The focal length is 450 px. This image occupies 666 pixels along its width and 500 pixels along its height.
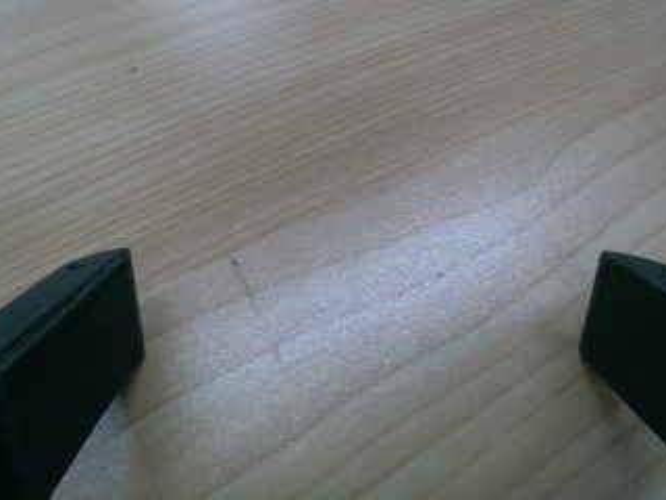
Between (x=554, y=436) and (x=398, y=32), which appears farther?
(x=398, y=32)

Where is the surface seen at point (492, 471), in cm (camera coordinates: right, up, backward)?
(3.1, -4.4, -9.0)

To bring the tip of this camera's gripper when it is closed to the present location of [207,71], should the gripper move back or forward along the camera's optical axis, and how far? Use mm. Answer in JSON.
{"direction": "forward", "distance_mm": 19}

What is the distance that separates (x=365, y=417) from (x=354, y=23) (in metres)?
0.117

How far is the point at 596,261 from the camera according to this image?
0.362ft

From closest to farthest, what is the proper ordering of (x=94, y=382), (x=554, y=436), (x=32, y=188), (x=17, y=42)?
(x=94, y=382)
(x=554, y=436)
(x=32, y=188)
(x=17, y=42)

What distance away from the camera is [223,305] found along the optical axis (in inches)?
4.05

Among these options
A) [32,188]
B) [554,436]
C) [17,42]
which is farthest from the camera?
[17,42]

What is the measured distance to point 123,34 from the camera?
13.8 cm

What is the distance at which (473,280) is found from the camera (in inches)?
4.22

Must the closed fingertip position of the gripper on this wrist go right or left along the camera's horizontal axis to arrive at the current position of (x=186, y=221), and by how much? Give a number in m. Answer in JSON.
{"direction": "left", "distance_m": 0.043}

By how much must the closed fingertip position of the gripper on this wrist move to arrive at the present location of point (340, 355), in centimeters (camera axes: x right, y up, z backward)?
(-0.5, -1.5, 1.5)

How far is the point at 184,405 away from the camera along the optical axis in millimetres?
94

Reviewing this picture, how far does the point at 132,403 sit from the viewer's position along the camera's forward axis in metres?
0.094

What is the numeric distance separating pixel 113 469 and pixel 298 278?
55 mm

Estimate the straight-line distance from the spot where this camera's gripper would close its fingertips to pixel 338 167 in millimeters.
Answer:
30

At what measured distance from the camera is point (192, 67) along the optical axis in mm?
133

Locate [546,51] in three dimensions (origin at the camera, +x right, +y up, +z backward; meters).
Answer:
(0.065, 0.061, -0.140)

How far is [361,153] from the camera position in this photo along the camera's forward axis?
122 millimetres

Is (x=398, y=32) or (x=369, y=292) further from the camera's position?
(x=398, y=32)

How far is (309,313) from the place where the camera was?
0.103 metres

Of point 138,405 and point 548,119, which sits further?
point 548,119

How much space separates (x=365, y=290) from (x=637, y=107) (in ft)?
0.323

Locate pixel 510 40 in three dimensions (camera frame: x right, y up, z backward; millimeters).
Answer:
(55, 65, -141)

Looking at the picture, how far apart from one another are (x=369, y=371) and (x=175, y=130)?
0.083 m

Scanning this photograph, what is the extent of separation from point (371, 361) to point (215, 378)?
3.4 centimetres

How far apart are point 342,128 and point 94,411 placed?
0.090 meters
